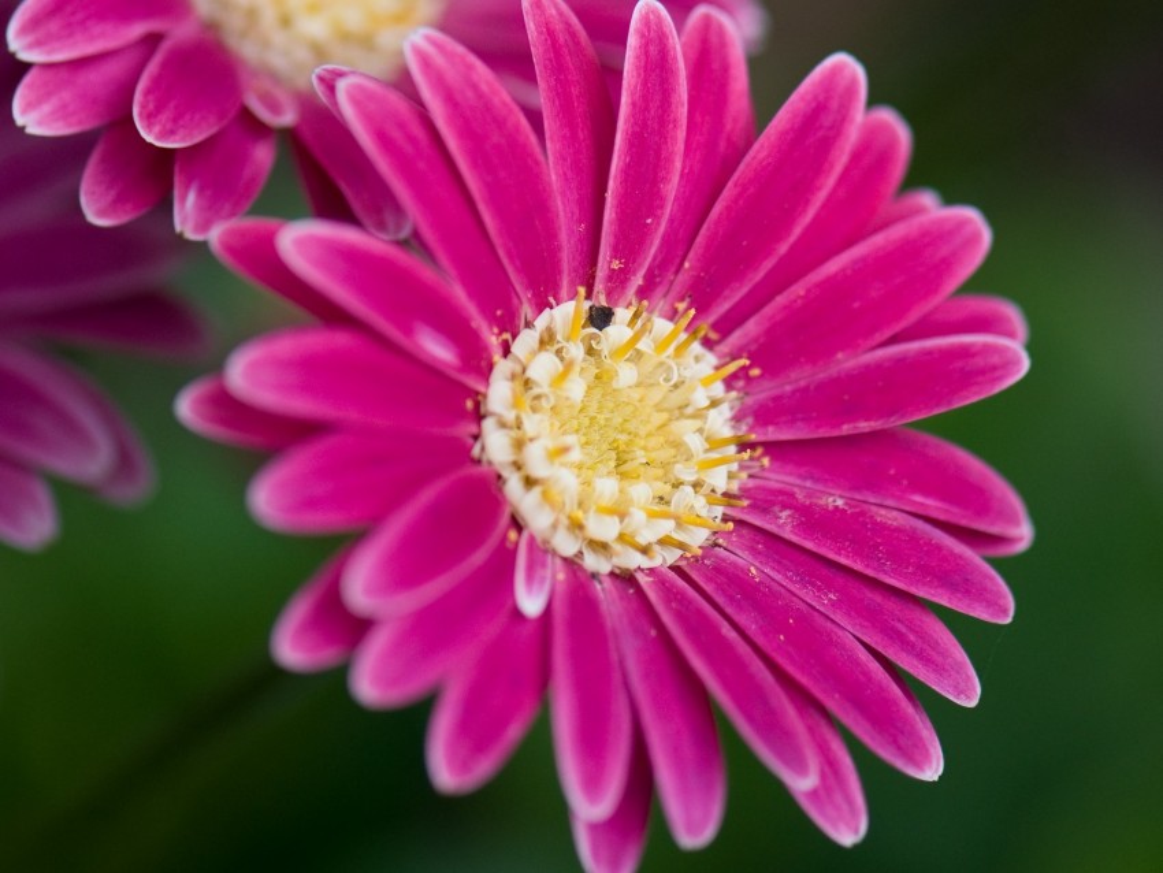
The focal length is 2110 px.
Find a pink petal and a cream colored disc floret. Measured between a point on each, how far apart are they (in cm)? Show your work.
Pink petal: at (888, 387), depth ~ 16.5 cm
Cream colored disc floret: at (612, 437), depth ~ 17.3 cm
Gap in the image plane ~ 2.2 cm
Depth gap = 17.3 - 16.5 = 0.8 cm
Total distance = sqrt(gap in the image plane**2 + depth gap**2) = sqrt(2.2**2 + 0.8**2) = 2.3 cm
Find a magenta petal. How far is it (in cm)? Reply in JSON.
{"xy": [493, 162], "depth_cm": 14.9}
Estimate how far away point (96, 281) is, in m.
0.175
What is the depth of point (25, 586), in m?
0.208
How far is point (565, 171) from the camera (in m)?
0.156
